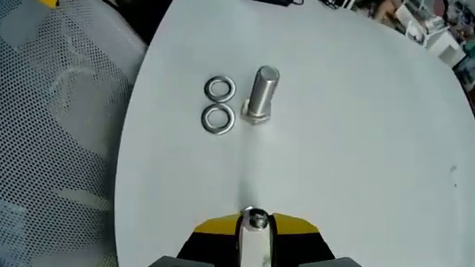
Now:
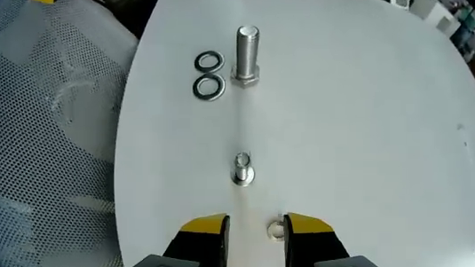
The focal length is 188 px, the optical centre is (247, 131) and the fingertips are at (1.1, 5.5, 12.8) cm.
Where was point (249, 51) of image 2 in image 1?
[266, 95]
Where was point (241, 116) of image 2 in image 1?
[249, 155]
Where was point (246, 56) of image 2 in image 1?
[261, 98]
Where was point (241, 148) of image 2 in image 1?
[248, 186]
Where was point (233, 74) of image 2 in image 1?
[244, 110]
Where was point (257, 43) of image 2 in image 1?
[276, 85]
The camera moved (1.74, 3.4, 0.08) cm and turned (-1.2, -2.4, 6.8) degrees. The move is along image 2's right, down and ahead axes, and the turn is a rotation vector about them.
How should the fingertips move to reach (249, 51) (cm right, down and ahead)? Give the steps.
Match in image 1: (266, 95)
Lens distortion: too large to triangulate
Depth ~ 15.8 cm
Right of the camera ~ 0.2 cm
Down from the camera ~ -7.2 cm
From the fingertips = (right, down, depth) - fingertips = (0.2, -7.2, 15.8) - (1.1, 5.5, 12.8) = (-0.9, -12.7, 3.0) cm
Would the fingertips close on that exact spot? no
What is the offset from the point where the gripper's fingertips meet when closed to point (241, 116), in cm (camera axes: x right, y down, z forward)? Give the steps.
Match in image 1: (249, 155)
Lens distortion: small
With the camera's turn undone = (249, 155) rotated by (1.2, 2.4, -6.8) degrees = (259, 150)
Parallax in y = 150 - 116 = 34 px
Pixels from centre = 150 - 131 = 19 px
Depth = (focal length * move down - pixels from centre * move ahead) / parallax = (188 * 3.4 - 19 * 0.08) / 34 = (639.2 - 1.52) / 34 = 637.68 / 34 = 18.8 cm
Right of the camera = (x - centre x) * depth / focal length = (241 - 247) * 18.8 / 188 = -0.6 cm
Down from the camera = (y - centre y) * depth / focal length = (116 - 131) * 18.8 / 188 = -1.5 cm
From the fingertips = (right, down, depth) - fingertips = (-0.6, -1.5, 18.8) - (1.1, 5.5, 12.8) = (-1.7, -7.0, 6.0) cm
Would the fingertips close on that exact spot? no
